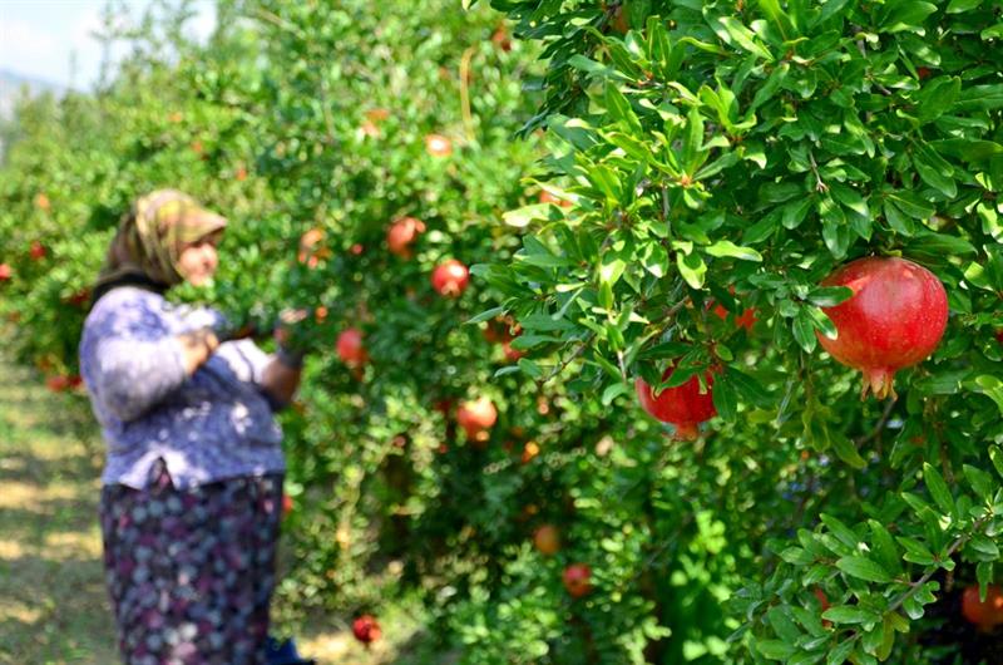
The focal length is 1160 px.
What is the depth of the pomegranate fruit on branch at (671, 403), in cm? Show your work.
Opposite edges: (641, 406), (715, 406)
Real size ≈ 7.8 cm
Size in pixels = 715 - 641 = 74 px
Depth = focal length · real size / size in pixels = 1160 · 7.8 / 74 = 122.3 cm
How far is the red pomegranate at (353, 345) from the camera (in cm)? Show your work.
Opposite edges: (351, 327), (351, 368)
Real size ≈ 9.8 cm
Size in pixels = 368 - 327 = 41 px
Depth = focal length · real size / size in pixels = 1160 · 9.8 / 41 = 277.3 cm
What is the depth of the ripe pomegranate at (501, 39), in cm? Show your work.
Opposite edges: (494, 30), (511, 48)
Real size ≈ 7.3 cm
Size in pixels = √((511 - 494)² + (48 - 30)²) = 25 px
Depth = focal length · real size / size in pixels = 1160 · 7.3 / 25 = 338.7 cm
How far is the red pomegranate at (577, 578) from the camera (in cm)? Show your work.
Opposite edges: (577, 563), (577, 597)
Real size ≈ 8.2 cm
Size in pixels = 597 - 563 = 34 px
Depth = focal length · real size / size in pixels = 1160 · 8.2 / 34 = 279.8 cm
